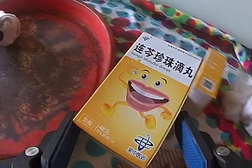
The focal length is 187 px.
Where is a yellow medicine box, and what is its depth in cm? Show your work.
Pixel: (139, 97)
Opposite edges: (110, 72), (174, 118)
Size in pixels = √((174 − 110)² + (118 − 72)²) = 79 px
Physical size ≈ 5.0 cm
Distance = focal length × physical size / size in pixels = 187 × 5.0 / 79 = 11.8 cm
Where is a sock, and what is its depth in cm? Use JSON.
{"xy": [4, 25], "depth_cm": 24.1}
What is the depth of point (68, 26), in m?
0.328
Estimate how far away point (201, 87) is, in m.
0.207
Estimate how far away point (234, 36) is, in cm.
37.6
